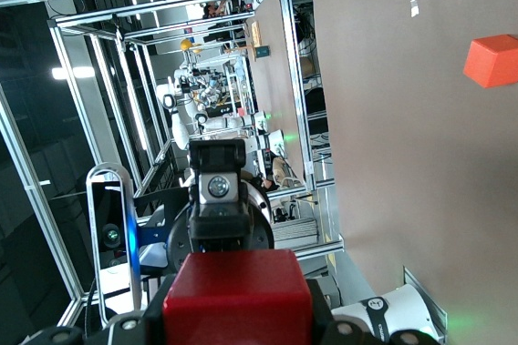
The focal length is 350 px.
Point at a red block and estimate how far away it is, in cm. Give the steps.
Position in the image: (239, 312)
Opposite edges: (164, 316), (311, 316)
Apparent size = 311 − 164 = 147 px
Physical size ≈ 5.0 cm
Distance from the camera = focal length × physical size / apparent size = 350 × 5.0 / 147 = 11.9 cm
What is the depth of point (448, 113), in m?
0.64
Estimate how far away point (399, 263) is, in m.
1.00
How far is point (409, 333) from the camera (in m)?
0.11
